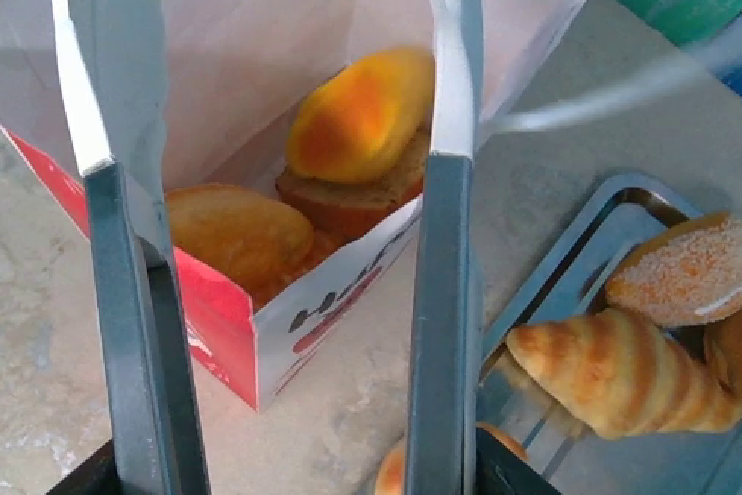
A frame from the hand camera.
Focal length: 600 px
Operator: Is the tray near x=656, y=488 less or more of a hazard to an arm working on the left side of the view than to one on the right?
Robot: less
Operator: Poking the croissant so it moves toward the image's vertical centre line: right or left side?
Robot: right
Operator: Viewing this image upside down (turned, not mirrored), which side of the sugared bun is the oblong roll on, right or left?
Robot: right
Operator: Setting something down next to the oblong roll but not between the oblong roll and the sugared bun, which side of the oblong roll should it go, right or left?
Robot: left
